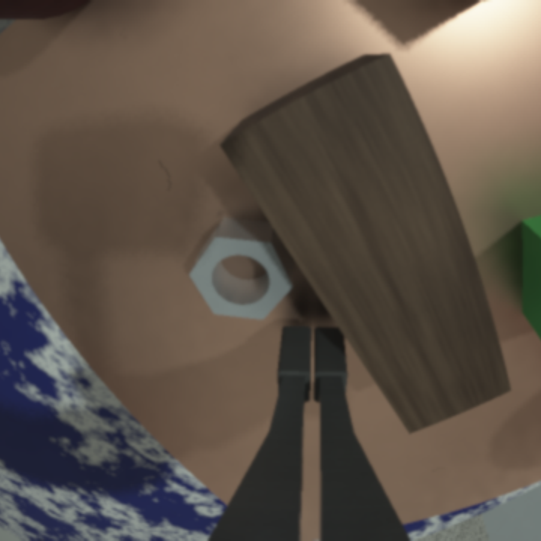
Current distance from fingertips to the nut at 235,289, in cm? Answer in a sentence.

The straight-line distance between the gripper tips and the nut at 235,289 is 3.1 centimeters.

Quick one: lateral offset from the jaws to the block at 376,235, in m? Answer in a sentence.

For the fingers to line up with the block at 376,235, the hand should shift 0.014 meters to the right.

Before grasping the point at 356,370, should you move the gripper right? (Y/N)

Y

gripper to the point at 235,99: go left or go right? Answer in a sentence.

The side of the gripper that the point at 235,99 is on is the left.

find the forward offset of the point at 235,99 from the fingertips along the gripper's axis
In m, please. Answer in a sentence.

Along the tool axis, the point at 235,99 sits beyond the tool tip by 0.007 meters.

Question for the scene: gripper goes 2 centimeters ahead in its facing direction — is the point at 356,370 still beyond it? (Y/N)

N

